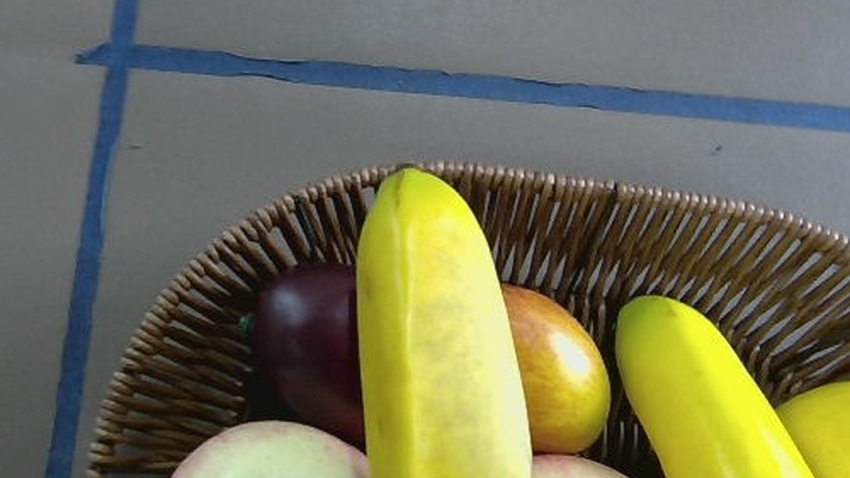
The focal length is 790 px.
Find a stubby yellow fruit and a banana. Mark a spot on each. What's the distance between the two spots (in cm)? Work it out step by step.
Stubby yellow fruit: at (563, 371), depth ≈ 24.4 cm
Banana: at (442, 393), depth ≈ 20.2 cm
Gap across the image ≈ 4.4 cm
Depth gap = 24.4 − 20.2 = 4.2 cm
Straight-line distance = √(gap across the image² + depth gap²) = √(4.4² + 4.2²) = 6.1 cm
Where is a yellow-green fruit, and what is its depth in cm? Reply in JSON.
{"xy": [820, 417], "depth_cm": 24.6}
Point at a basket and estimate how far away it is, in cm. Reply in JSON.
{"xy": [585, 240], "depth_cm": 27.8}
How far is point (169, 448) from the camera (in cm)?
28.0
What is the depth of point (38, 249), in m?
0.31
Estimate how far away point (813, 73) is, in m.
0.32
